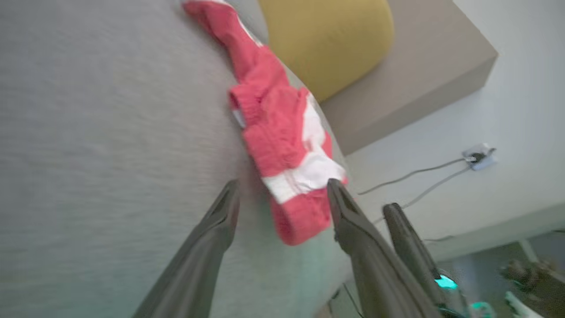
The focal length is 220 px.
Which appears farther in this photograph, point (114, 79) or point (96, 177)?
point (114, 79)

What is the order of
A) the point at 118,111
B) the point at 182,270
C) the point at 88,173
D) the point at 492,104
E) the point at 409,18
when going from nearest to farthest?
the point at 182,270
the point at 88,173
the point at 118,111
the point at 409,18
the point at 492,104

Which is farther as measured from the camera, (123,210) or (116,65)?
(116,65)

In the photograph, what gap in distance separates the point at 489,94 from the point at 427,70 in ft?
1.30

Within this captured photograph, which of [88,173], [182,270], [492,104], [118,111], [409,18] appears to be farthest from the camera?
[492,104]

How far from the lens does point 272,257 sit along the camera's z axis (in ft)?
0.69

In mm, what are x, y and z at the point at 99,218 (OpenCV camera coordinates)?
(-92, 25, 106)

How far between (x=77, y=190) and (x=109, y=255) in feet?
0.12

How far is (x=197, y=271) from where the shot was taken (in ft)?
0.21

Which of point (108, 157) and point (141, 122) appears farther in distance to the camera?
point (141, 122)

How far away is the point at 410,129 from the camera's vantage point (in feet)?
3.28

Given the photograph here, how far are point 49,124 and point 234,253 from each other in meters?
0.14

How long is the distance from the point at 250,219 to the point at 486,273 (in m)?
1.14

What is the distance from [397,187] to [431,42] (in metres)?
0.59

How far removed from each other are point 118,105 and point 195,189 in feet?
0.24

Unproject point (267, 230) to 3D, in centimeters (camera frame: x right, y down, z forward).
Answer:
(-1.5, 6.3, 22.1)

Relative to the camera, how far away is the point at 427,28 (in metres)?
0.74

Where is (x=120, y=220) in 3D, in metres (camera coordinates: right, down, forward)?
(-0.087, 0.028, 0.114)

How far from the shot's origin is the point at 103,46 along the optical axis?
0.453 feet

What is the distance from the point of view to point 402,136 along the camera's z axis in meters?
1.01

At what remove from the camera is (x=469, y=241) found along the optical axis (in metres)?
0.88

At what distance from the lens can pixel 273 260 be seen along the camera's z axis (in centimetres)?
21.0

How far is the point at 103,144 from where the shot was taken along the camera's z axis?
11.8 centimetres
